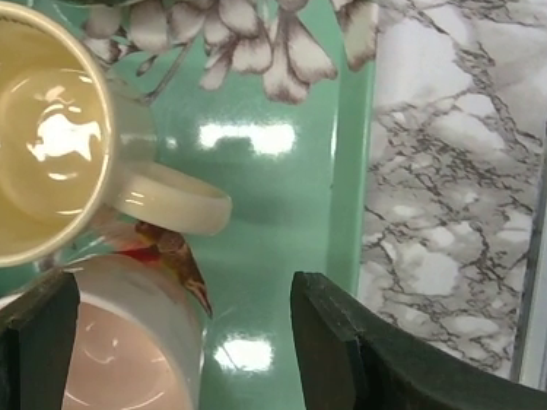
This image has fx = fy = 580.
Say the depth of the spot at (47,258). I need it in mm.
262mm
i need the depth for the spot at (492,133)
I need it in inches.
11.0in
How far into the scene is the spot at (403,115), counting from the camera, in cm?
27.5cm
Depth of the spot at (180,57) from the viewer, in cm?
26.1cm
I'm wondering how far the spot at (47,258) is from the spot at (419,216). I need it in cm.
17.7cm
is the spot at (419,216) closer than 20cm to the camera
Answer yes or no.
no
